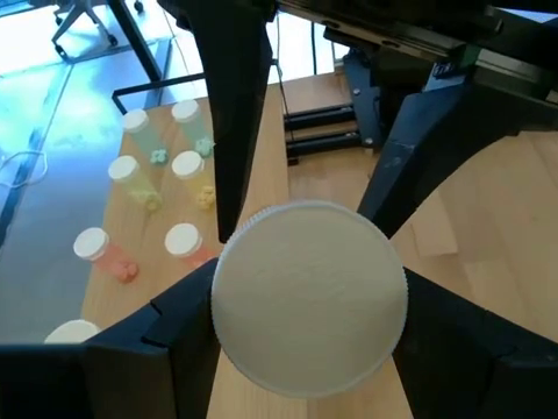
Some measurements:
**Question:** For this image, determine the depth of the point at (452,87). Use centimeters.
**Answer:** 11.7 centimeters.

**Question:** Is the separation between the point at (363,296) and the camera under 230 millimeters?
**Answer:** Yes.

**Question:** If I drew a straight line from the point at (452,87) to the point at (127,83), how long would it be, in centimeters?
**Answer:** 238.3 centimeters.

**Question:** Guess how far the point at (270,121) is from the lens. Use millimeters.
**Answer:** 421 millimeters.

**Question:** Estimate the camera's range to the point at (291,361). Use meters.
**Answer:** 0.096 meters.

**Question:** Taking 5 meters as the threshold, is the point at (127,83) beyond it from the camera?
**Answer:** No.

